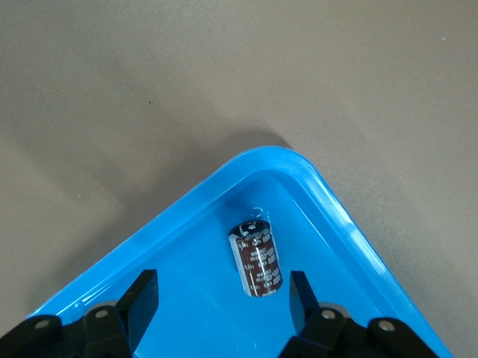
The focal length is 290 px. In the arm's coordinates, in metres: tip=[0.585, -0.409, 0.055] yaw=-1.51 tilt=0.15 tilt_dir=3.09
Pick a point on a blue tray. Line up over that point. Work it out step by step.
Blue tray: at (206, 317)
Where the gripper would land: (229, 244)
Error right in the picture ~ -0.020 m
Error up in the picture ~ -0.067 m
Picture right, in the arm's axes = (cos(yaw), sin(yaw)) = (cos(-1.51), sin(-1.51)) = (0.061, -0.998)
Picture up, in the arm's axes = (-sin(yaw), cos(yaw)) = (0.998, 0.061)
Move = error right * picture right + error up * picture up = -0.020 * (0.061, -0.998) + (-0.067) * (0.998, 0.061) = (-0.068, 0.016) m
New position = tip + move = (0.585, -0.409) + (-0.068, 0.016) = (0.517, -0.393) m
Length of the move = sqrt((-0.068)**2 + 0.016**2) = 0.070 m
Lined up already (within 0.02 m)? 0.070 >= 0.02, so no
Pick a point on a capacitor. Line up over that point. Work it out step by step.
Capacitor: at (251, 239)
Where the gripper would land: (229, 244)
Error right in the picture ~ 0.017 m
Error up in the picture ~ 0.018 m
Picture right, in the arm's axes = (cos(yaw), sin(yaw)) = (cos(-1.51), sin(-1.51)) = (0.061, -0.998)
Picture up, in the arm's axes = (-sin(yaw), cos(yaw)) = (0.998, 0.061)
Move = error right * picture right + error up * picture up = 0.017 * (0.061, -0.998) + 0.018 * (0.998, 0.061) = (0.019, -0.016) m
New position = tip + move = (0.585, -0.409) + (0.019, -0.016) = (0.604, -0.425) m
Length of the move = sqrt(0.019**2 + (-0.016)**2) = 0.025 m
Lined up already (within 0.02 m)? 0.025 >= 0.02, so no
